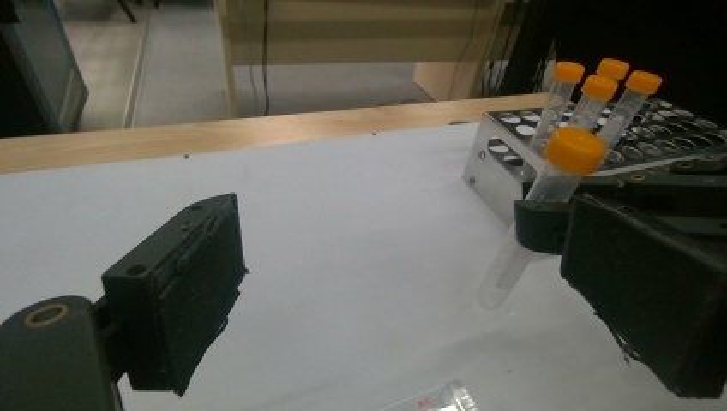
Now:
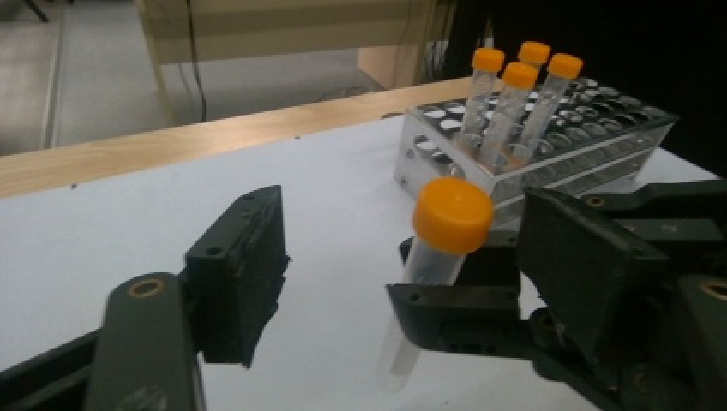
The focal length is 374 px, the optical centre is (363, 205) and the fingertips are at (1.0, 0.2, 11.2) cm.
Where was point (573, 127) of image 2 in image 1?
[645, 142]
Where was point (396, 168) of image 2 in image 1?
[466, 168]
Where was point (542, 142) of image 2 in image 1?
[614, 153]
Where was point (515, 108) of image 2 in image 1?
[588, 121]
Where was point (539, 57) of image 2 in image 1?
[618, 73]
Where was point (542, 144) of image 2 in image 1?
[614, 154]
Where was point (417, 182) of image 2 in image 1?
[486, 181]
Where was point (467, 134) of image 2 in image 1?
[540, 140]
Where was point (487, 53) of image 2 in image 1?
[568, 66]
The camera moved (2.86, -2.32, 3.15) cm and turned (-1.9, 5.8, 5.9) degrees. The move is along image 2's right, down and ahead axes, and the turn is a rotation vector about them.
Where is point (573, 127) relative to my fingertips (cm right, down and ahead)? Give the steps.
Same point in image 1: (645, 142)
Lens distortion: small, but there's too little parallax to triangulate reliably
Depth ≈ 30.8 cm
Right of the camera ≈ 17.5 cm
Down from the camera ≈ -6.5 cm
Offset = (right, down, depth) - fingertips = (17.5, -6.5, 30.8) - (1.0, 0.2, 11.2) = (16.5, -6.7, 19.6) cm
Is that point where the fingertips would close? no
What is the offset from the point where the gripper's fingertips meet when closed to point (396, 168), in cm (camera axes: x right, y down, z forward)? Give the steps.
Same point in image 1: (466, 168)
Lens distortion: small
With the camera's turn undone = (466, 168) rotated by (1.9, -5.8, -5.9) degrees = (422, 148)
Disparity in x = 422 - 396 = 26 px
Pixels from centre = 422 - 363 = 59 px
Depth = (focal length · move right - pixels from centre · move ahead) / disparity = (374 · 2.86 - 59 · 3.15) / 26 = (1069.64 - 185.85) / 26 = 883.79 / 26 = 34.0 cm
Right of the camera = (x - centre x) · depth / focal length = (396 - 363) · 34.0 / 374 = 3.0 cm
Down from the camera = (y - centre y) · depth / focal length = (168 - 205) · 34.0 / 374 = -3.4 cm
Offset = (right, down, depth) - fingertips = (3.0, -3.4, 34.0) - (1.0, 0.2, 11.2) = (2.0, -3.6, 22.8) cm
Is that point where the fingertips would close? no
